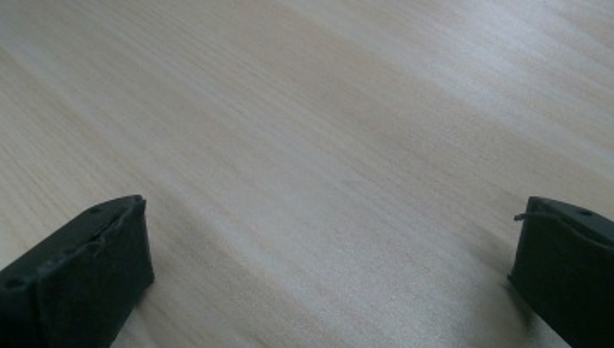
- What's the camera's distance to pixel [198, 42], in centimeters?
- 13.7 centimeters
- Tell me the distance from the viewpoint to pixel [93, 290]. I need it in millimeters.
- 62 millimeters
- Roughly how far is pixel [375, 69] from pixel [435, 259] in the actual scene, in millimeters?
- 68 millimeters
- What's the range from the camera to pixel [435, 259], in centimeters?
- 10.2 centimeters
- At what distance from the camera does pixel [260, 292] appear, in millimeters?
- 96 millimeters
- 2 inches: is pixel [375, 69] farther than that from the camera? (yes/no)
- yes
